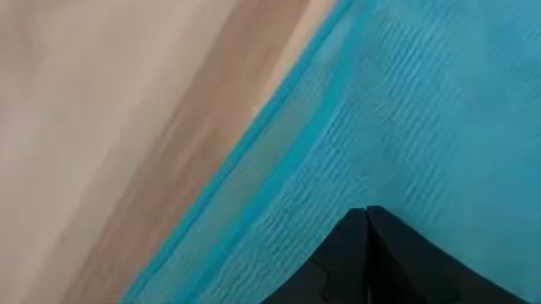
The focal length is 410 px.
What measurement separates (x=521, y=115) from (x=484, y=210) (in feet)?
0.098

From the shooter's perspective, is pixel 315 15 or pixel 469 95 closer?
pixel 469 95

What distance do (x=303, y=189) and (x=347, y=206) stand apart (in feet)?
0.046

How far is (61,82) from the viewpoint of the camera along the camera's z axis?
16.7 cm

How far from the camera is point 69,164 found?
15.4 centimetres

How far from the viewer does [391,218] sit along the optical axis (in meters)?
0.093

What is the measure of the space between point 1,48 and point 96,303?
117mm

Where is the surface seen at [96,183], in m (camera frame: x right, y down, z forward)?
(-0.058, 0.011, 0.148)

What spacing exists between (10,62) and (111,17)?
0.151 feet

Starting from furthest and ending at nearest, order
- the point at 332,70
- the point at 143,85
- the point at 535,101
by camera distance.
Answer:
1. the point at 143,85
2. the point at 332,70
3. the point at 535,101

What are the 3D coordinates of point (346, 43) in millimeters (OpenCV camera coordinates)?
(25, -36, 133)

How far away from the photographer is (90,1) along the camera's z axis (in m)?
0.177

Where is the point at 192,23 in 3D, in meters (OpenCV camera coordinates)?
(-0.028, -0.048, 0.157)

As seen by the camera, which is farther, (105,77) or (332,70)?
(105,77)

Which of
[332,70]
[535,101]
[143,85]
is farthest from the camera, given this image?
[143,85]

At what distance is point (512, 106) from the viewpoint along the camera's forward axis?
10.9cm

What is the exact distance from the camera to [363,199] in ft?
0.376

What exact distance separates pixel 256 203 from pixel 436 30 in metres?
0.078

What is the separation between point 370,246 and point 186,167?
7.4cm

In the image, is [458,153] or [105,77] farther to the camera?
[105,77]

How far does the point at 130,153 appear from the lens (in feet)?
0.483

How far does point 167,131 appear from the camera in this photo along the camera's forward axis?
14.5cm

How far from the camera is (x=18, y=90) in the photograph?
0.567 feet
